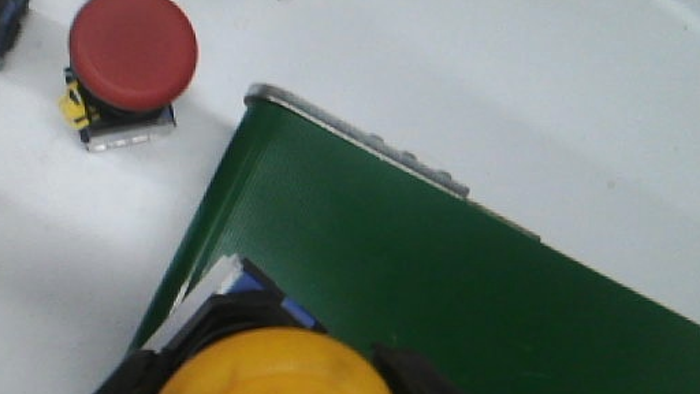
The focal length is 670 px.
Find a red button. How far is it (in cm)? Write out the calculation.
Position in the image: (131, 37)
Edges: (70, 48), (197, 48)
Apparent span = 197 - 70 = 127 px
Real span: about 3.8 cm
Depth = focal length * real span / apparent span = 670 * 3.8 / 127 = 20.0 cm
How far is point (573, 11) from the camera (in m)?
0.33
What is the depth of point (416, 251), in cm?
22.3
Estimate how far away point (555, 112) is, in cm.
31.9
